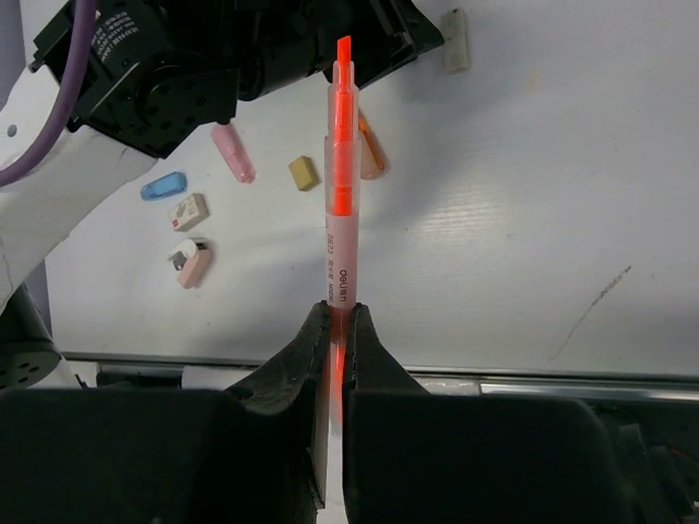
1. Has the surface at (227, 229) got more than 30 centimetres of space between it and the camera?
yes
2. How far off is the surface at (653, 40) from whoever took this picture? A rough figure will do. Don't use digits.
thirty-two centimetres
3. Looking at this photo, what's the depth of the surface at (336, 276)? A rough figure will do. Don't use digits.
thirteen centimetres
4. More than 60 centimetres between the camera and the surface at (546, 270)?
no
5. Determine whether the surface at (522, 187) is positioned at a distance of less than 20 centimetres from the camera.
no
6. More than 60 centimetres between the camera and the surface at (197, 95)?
no
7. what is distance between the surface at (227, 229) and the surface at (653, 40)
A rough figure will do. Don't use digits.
forty-seven centimetres
